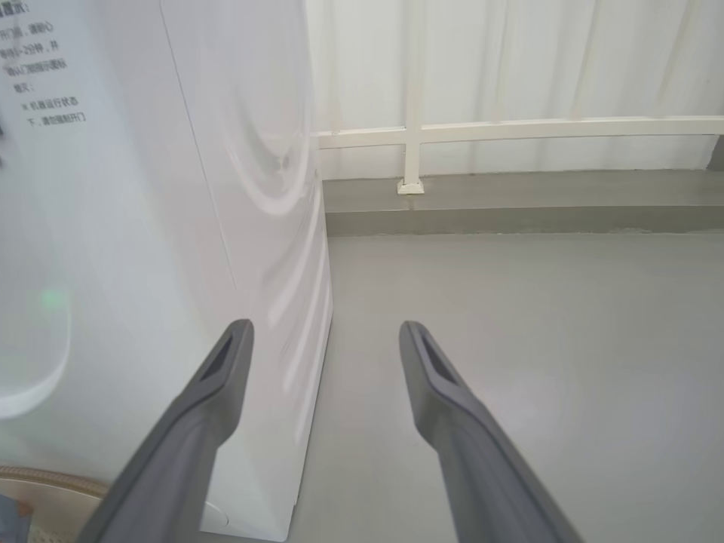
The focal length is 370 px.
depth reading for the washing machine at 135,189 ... 0.15 meters
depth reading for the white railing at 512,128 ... 0.91 meters
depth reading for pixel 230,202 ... 0.23 meters
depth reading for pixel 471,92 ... 0.93 meters
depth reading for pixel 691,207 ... 0.90 meters
